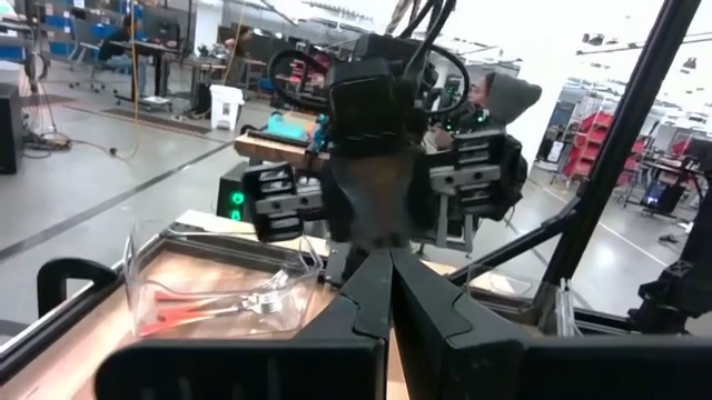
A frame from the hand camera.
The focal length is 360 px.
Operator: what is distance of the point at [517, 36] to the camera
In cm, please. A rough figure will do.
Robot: approximately 463 centimetres
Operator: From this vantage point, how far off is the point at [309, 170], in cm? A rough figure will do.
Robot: approximately 171 centimetres
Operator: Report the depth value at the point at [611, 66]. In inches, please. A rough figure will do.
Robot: approximately 181 inches
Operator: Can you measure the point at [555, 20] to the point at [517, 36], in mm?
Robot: approximately 473 millimetres
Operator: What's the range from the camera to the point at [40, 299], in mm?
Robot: approximately 504 millimetres
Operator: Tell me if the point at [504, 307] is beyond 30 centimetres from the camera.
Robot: yes
